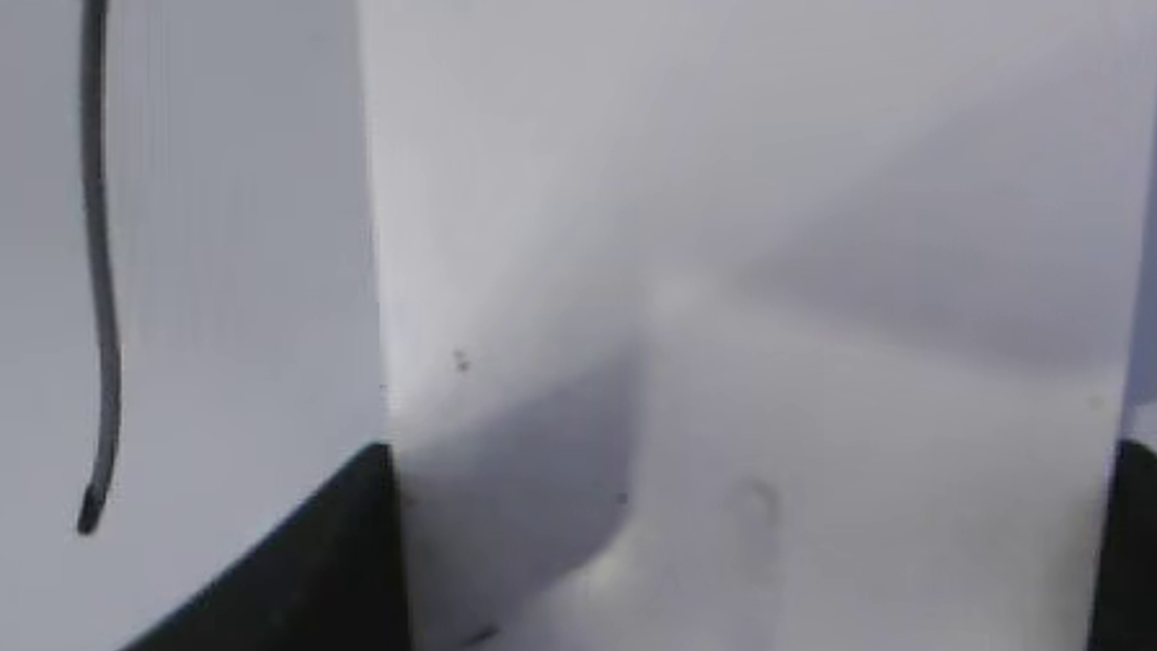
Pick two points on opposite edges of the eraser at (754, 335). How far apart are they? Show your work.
True span ~ 6.1 cm
Opposite edges: (383, 335), (1129, 335)
Span in pixels = 1129 - 383 = 746 px
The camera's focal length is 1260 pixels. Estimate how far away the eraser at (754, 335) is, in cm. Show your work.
Distance = focal length * true span / span in pixels = 1260 * 6.1 / 746 = 10.3 cm
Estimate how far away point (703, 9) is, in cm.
9.6
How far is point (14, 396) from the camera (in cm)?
14.5
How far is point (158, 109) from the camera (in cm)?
13.1
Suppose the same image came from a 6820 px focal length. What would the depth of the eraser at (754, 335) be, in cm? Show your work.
Distance = focal length * true span / span in pixels = 6820 * 6.1 / 746 = 55.8 cm
